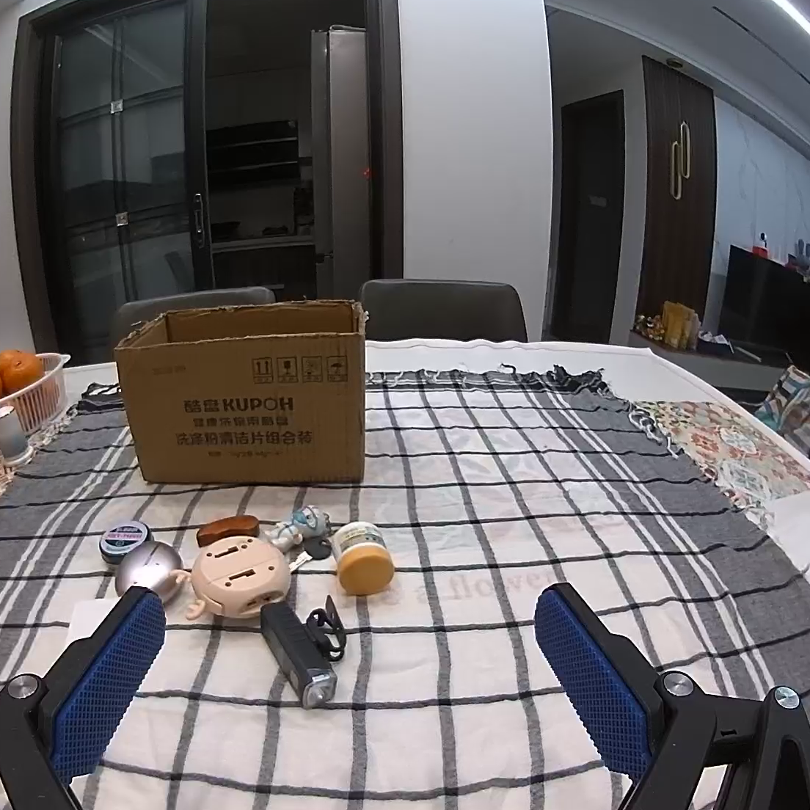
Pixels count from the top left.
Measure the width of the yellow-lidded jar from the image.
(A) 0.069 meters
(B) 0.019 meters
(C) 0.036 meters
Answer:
(C)
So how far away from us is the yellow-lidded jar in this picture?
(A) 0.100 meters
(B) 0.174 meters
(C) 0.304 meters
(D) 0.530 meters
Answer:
(C)
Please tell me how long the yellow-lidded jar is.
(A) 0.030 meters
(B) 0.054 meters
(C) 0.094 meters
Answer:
(B)
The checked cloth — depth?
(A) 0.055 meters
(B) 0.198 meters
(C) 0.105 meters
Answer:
(B)
